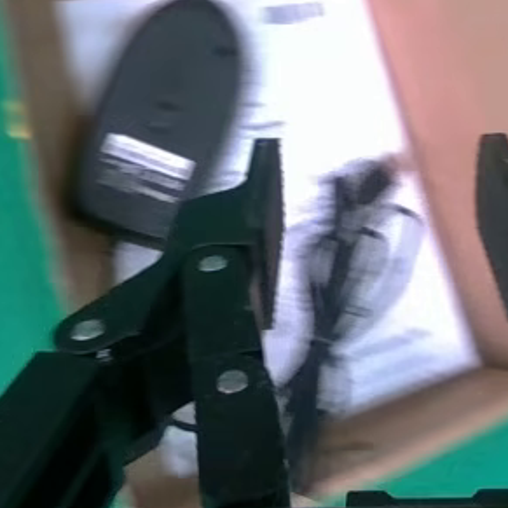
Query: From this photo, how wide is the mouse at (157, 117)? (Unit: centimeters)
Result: I'd estimate 5.3 centimeters.
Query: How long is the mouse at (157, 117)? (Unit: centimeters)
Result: Roughly 10.6 centimeters.
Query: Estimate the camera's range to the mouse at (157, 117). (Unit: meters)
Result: 0.306 meters or so.
